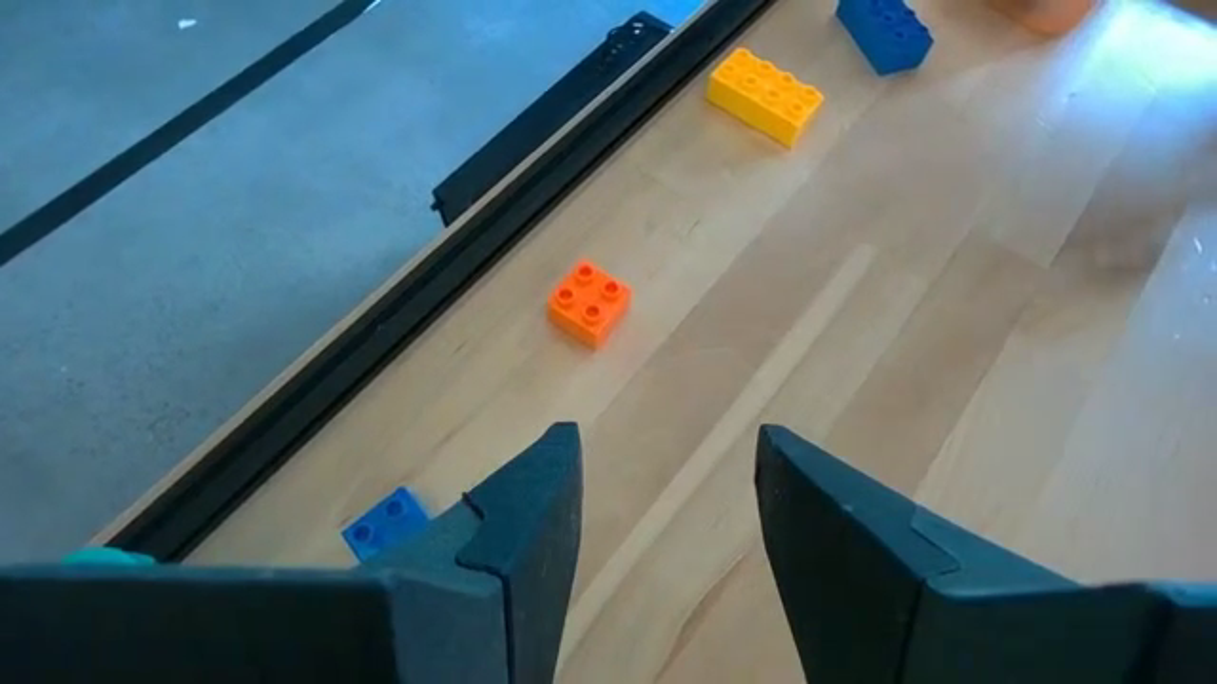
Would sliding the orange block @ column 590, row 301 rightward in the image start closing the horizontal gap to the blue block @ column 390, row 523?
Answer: no
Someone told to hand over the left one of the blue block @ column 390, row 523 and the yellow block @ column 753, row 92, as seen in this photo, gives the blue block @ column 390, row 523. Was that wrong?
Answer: no
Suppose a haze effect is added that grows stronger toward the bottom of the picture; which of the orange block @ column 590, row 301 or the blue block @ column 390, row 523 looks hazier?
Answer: the blue block
